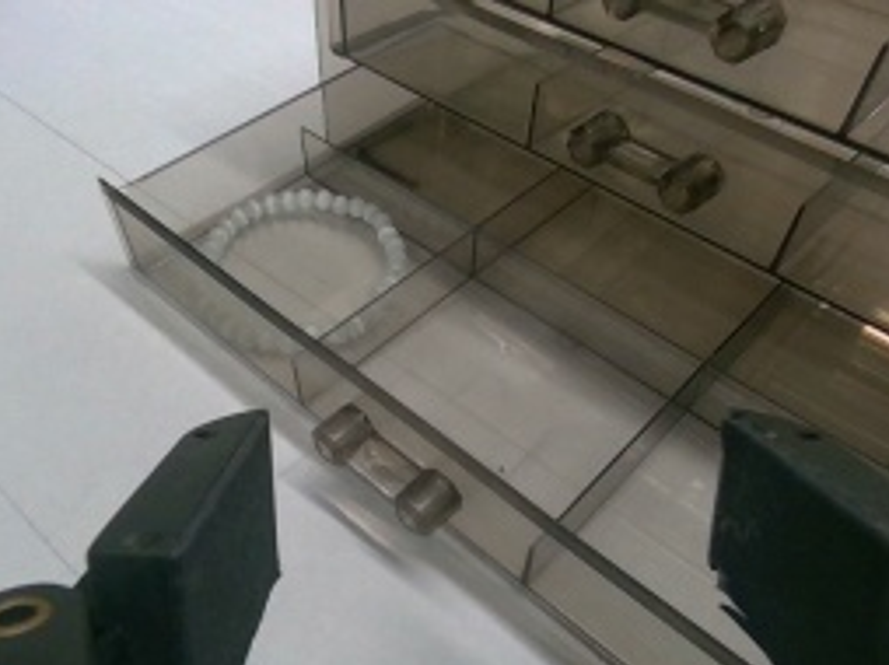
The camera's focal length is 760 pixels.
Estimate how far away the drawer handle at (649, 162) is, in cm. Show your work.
Real size ≈ 3.6 cm
Edges: (578, 127), (712, 194)
Size in the image = sqrt((712 - 578)^2 + (194 - 127)^2) = 150 px
Depth = focal length * real size / size in the image = 760 * 3.6 / 150 = 18.2 cm
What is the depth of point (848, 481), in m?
0.079
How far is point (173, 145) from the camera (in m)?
0.268
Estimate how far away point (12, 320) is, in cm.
21.3
